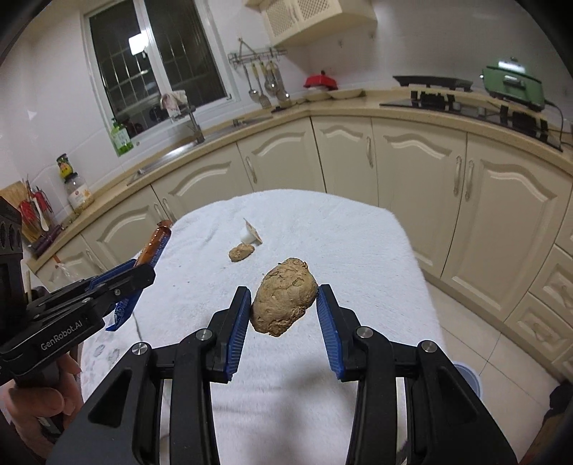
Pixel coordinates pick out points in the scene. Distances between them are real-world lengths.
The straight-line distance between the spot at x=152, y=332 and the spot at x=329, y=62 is 72.5 inches.
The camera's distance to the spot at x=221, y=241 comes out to 14.5 inches.
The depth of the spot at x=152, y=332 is 9.5 inches.
